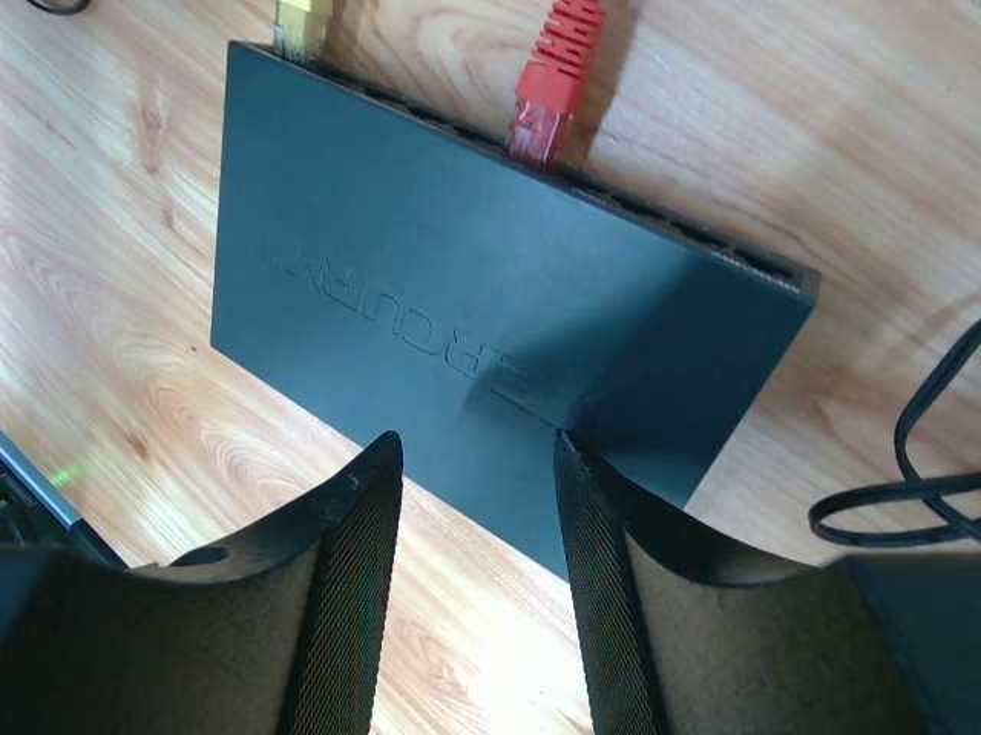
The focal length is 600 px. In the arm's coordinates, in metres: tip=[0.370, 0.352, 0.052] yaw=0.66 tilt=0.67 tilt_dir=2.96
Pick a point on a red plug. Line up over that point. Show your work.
Red plug: at (549, 91)
Going straight down, the gripper lands at: (497, 429)
Offset right in the image ≈ 0.009 m
Offset up in the image ≈ 0.082 m
Image right, in the arm's axes = (cos(yaw), sin(yaw)) = (cos(0.66), sin(0.66)) = (0.790, 0.613)
Image up, in the arm's axes = (-sin(yaw), cos(yaw)) = (-0.613, 0.790)
Move = offset right · image right + offset up · image up = 0.009 · (0.790, 0.613) + 0.082 · (-0.613, 0.790) = (-0.043, 0.070) m
New position = tip + move = (0.370, 0.352) + (-0.043, 0.070) = (0.327, 0.422) m
Length of the move = √((-0.043)² + 0.070²) = 0.082 m
Lined up before the move (within 0.02 m)? 0.082 ≥ 0.02, so no
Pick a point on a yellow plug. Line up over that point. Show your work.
Yellow plug: at (295, 45)
Going straight down, the gripper lands at: (497, 429)
Offset right in the image ≈ -0.064 m
Offset up in the image ≈ 0.095 m
Image right, in the arm's axes = (cos(yaw), sin(yaw)) = (cos(0.66), sin(0.66)) = (0.790, 0.613)
Image up, in the arm's axes = (-sin(yaw), cos(yaw)) = (-0.613, 0.790)
Move = offset right · image right + offset up · image up = -0.064 · (0.790, 0.613) + 0.095 · (-0.613, 0.790) = (-0.109, 0.036) m
New position = tip + move = (0.370, 0.352) + (-0.109, 0.036) = (0.261, 0.388) m
Length of the move = √((-0.109)² + 0.036²) = 0.115 m
Lined up before the move (within 0.02 m)? 0.115 ≥ 0.02, so no
